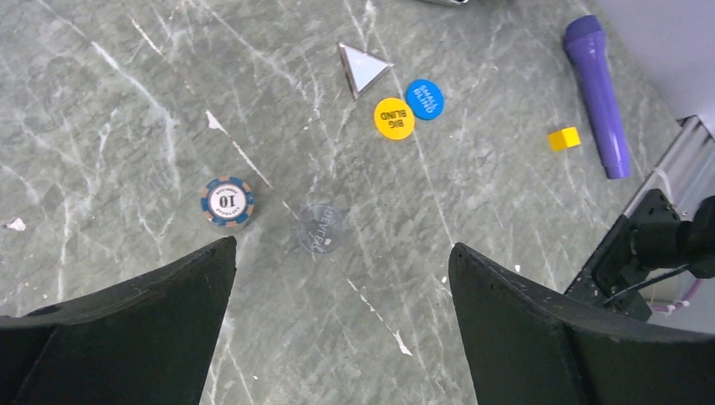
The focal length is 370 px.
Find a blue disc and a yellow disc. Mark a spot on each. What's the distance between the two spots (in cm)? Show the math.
Blue disc: at (424, 99), depth ~ 43.5 cm
Yellow disc: at (394, 118), depth ~ 41.8 cm
Difference across the image ~ 4.7 cm
Depth difference = 43.5 - 41.8 = 1.7 cm
Straight-line distance = sqrt(difference across the image**2 + depth difference**2) = sqrt(4.7**2 + 1.7**2) = 5.0 cm
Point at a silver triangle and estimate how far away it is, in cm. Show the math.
Pixel: (362, 67)
Edge pixels: (337, 45), (375, 83)
Span in the image = sqrt((375 - 337)**2 + (83 - 45)**2) = 54 px
Real span ~ 6.0 cm
Depth = focal length * real span / span in the image = 370 * 6.0 / 54 = 41.1 cm
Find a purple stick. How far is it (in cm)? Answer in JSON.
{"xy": [598, 72], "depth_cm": 50.5}
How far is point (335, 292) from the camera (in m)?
0.371
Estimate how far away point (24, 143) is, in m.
0.302
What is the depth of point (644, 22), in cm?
58.3
